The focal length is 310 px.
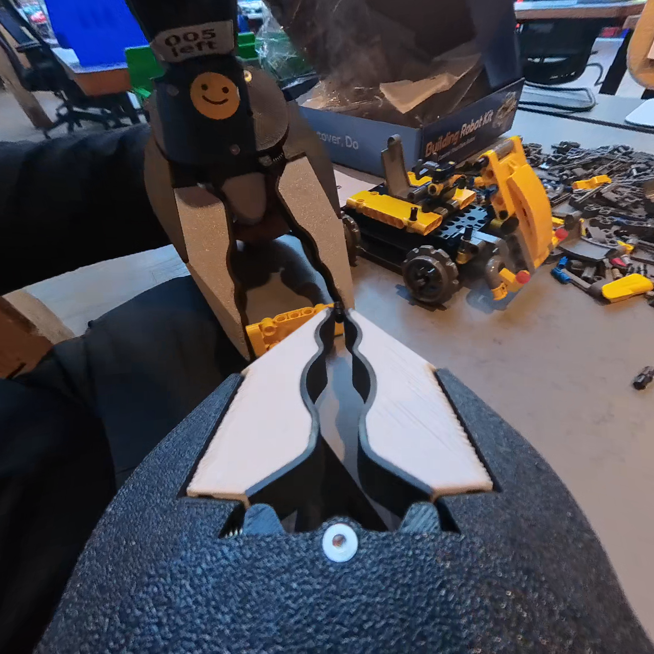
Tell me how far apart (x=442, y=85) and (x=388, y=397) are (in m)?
0.382

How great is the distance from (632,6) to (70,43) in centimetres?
192.6

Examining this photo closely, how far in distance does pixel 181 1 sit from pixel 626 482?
10.52 inches

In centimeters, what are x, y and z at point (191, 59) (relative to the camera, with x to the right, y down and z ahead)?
(-7.0, -14.0, 17.7)

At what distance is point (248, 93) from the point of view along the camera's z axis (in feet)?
0.600

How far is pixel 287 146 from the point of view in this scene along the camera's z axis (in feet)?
0.617

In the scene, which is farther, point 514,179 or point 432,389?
point 514,179

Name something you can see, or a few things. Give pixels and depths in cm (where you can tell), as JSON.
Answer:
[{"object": "pale grey table", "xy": [534, 434]}, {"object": "yellow-and-black brick vehicle", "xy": [465, 230], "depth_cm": 19.2}]

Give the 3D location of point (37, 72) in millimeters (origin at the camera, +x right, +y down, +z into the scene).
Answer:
(-2576, -2265, 3087)

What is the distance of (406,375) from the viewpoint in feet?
0.306

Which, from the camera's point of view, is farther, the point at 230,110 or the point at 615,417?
the point at 230,110

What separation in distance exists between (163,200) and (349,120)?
269 mm

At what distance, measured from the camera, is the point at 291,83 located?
0.450 m

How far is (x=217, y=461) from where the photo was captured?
0.069 metres

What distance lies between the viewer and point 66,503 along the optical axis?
0.176 m

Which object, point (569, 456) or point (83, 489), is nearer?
point (569, 456)

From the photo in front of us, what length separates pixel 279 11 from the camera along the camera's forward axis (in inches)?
16.33

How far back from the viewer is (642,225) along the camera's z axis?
24.3cm
